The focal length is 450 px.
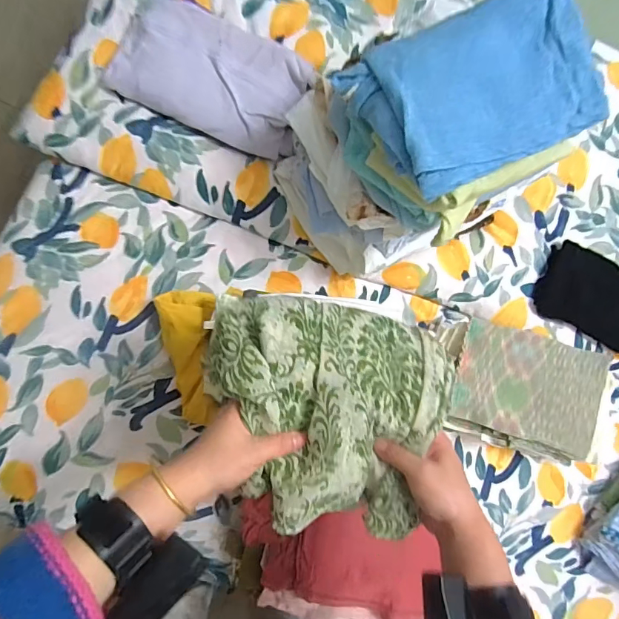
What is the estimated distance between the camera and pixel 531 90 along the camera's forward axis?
17.47 inches

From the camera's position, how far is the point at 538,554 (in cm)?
69.2

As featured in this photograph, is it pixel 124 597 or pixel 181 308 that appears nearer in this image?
pixel 124 597

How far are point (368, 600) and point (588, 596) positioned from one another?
1.320ft

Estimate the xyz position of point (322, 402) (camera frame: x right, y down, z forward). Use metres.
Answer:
(0.010, 0.082, 0.388)

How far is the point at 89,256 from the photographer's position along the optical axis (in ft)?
2.208

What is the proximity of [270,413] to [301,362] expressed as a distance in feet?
0.171

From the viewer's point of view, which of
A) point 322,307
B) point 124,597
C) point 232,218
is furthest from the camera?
point 232,218

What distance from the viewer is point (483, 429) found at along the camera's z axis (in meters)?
0.650

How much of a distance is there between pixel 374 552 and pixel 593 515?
16.20 inches

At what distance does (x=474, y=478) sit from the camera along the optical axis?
70.2cm

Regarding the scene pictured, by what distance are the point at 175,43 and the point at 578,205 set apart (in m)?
0.652

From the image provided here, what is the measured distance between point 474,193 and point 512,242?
311 millimetres

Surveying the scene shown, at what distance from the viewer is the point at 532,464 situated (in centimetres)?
71.8

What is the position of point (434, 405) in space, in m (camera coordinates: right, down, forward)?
(0.115, 0.090, 0.415)

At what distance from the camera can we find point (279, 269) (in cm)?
70.9

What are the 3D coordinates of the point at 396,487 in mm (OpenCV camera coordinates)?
(81, 166, 409)

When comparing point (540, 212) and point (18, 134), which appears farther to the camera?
point (540, 212)

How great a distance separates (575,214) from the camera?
29.33 inches

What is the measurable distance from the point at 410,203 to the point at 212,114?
0.333 m

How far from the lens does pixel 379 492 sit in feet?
1.354

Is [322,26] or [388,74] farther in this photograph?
[322,26]

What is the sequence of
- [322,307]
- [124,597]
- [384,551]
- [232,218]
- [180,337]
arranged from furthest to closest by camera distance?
[232,218] → [180,337] → [384,551] → [322,307] → [124,597]
